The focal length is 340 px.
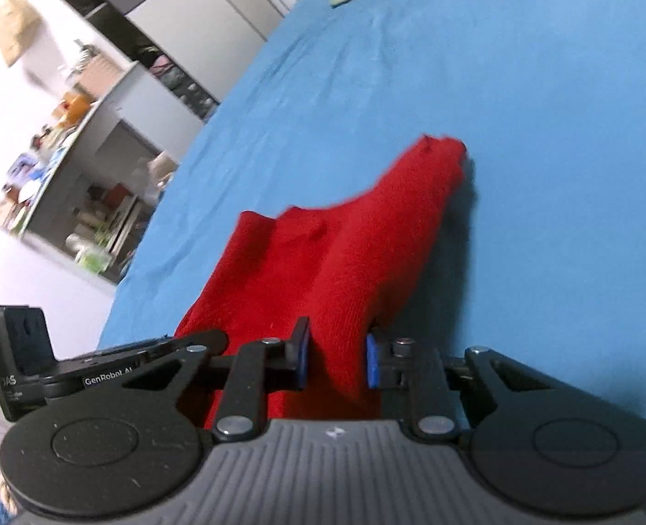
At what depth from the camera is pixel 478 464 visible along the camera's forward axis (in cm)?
4.7

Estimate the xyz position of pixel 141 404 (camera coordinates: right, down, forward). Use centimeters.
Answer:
(-3.9, 3.0, 6.2)

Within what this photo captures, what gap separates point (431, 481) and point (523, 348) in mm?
180

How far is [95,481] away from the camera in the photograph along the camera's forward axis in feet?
0.126

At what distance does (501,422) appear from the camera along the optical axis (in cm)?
5.7

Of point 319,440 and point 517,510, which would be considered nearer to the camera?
point 517,510

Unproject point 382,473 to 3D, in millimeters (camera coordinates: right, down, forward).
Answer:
(10, 35, 49)

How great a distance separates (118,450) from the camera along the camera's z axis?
0.047 metres

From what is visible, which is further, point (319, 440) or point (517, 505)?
point (319, 440)

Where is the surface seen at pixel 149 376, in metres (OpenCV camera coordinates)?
(-0.047, 0.030, 0.080)

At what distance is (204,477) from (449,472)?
41 millimetres

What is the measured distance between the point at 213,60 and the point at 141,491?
1540 mm

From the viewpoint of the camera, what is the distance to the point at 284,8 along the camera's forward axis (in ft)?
3.791

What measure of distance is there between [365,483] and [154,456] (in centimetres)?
3.6

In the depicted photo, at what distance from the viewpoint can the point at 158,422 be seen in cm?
5.7

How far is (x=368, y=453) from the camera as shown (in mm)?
54

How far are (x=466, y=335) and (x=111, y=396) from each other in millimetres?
212

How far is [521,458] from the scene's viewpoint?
0.150 ft

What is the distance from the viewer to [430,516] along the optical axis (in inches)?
1.53
